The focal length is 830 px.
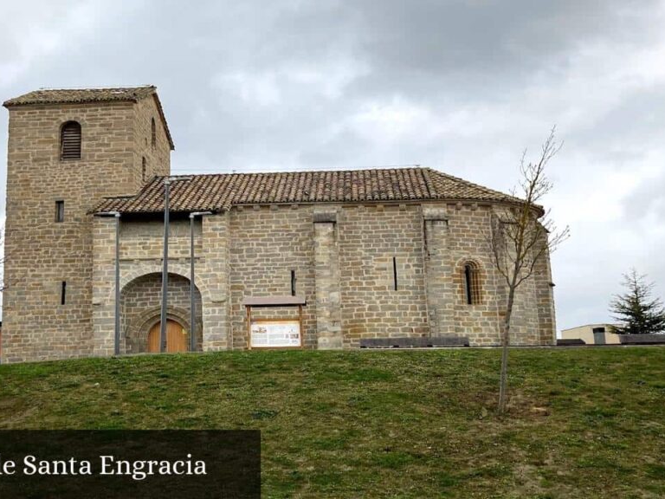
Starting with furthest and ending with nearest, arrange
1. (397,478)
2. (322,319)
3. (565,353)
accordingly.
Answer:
1. (322,319)
2. (565,353)
3. (397,478)

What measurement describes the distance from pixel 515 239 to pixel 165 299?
40.1 ft

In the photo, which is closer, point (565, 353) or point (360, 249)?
point (565, 353)

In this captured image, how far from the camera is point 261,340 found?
95.0 feet

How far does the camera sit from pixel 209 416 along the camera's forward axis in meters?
19.3

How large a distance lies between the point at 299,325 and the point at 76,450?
1243cm

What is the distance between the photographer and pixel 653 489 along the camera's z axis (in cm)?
1572

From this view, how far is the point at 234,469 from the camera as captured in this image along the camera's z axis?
16233 millimetres

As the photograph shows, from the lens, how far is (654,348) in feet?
83.5

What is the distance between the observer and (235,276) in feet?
106

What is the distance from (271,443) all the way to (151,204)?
17411 millimetres

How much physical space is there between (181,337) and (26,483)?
16.8 metres

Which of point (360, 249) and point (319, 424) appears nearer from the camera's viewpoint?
point (319, 424)

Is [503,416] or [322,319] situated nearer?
[503,416]

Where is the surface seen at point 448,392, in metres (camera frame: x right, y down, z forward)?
(2.93, 3.61, 21.14)

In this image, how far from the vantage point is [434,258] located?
3195 centimetres

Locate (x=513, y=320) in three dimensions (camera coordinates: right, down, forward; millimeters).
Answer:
(6897, 2735, 32240)

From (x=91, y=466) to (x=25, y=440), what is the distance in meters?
2.48

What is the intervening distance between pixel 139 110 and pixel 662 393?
24.3 meters

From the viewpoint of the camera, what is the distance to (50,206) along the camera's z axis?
112 ft

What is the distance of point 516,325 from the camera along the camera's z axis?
32.3 metres

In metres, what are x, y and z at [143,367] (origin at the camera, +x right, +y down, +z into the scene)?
(-5.50, 3.44, 23.91)

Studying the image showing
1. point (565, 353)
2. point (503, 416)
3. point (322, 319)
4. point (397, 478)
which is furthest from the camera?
point (322, 319)
